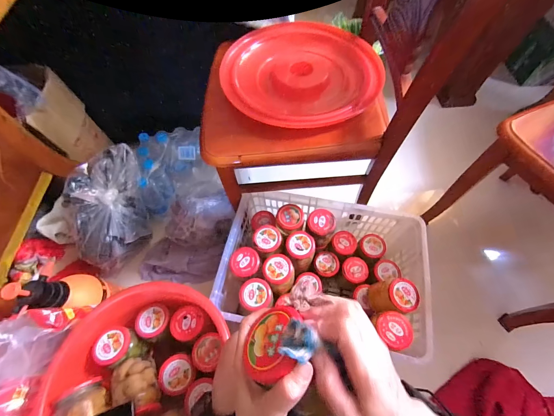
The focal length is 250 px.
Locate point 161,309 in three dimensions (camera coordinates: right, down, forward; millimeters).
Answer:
(-263, 233, 581)

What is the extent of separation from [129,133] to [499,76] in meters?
1.841

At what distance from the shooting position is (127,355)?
534 millimetres

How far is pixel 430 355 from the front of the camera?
1.604ft

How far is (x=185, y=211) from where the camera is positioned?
0.724 meters

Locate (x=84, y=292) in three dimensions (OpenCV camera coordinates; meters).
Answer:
(-0.490, 0.215, 0.646)

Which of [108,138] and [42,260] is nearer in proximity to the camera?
[42,260]

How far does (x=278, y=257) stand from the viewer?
62.5 centimetres

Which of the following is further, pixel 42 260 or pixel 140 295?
pixel 42 260

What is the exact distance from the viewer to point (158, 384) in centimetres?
51.0

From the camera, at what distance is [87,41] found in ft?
2.631

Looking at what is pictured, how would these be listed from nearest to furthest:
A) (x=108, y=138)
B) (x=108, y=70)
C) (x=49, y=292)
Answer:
(x=49, y=292) < (x=108, y=70) < (x=108, y=138)

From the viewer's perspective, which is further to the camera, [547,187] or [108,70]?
[108,70]

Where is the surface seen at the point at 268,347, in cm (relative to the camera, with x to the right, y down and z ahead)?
(-0.8, 13.2, 24.1)

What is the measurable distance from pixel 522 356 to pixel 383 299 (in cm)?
166.0

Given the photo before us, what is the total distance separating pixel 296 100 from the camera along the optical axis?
1.930 ft

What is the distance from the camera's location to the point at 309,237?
0.641 m

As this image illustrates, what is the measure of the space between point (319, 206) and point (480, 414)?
2.113 feet

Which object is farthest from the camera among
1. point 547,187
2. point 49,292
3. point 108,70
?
point 108,70

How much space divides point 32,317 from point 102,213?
10.92 inches

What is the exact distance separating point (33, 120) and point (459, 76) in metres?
1.526

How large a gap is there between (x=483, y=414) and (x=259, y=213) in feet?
2.493

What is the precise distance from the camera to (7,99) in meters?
0.649
